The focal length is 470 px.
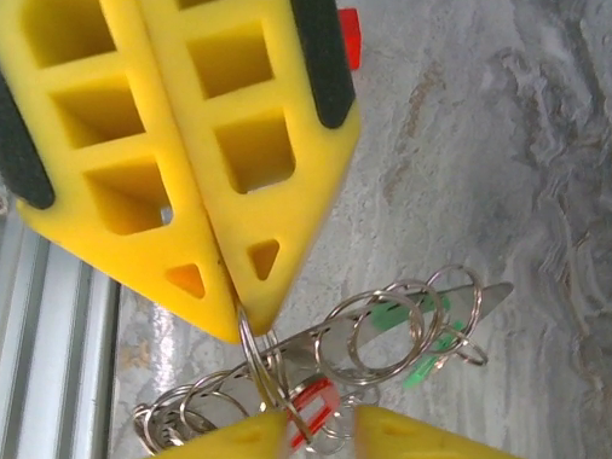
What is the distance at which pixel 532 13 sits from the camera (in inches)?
14.42

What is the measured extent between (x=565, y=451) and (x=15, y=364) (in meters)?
0.298

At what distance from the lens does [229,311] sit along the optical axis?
75 millimetres

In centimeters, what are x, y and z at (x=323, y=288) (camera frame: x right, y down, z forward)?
(1.0, 3.4, 27.4)

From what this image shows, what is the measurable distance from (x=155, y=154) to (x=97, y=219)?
13 millimetres

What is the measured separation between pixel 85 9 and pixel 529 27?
37.5 cm

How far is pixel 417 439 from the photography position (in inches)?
2.90

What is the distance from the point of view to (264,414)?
0.086 meters

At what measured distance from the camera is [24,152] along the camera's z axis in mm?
66

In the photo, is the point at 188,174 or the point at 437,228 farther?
the point at 437,228

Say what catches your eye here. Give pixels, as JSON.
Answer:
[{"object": "thin silver keyring", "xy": [247, 335]}]

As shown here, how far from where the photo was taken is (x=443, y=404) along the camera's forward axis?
0.241m

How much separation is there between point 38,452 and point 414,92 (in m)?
0.318

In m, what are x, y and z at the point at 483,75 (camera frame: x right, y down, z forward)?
(0.127, -0.111, 0.341)

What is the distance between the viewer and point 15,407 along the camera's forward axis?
25.3 cm

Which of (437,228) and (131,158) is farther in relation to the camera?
(437,228)

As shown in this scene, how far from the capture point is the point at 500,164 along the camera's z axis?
0.306 meters

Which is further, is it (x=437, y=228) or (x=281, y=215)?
(x=437, y=228)
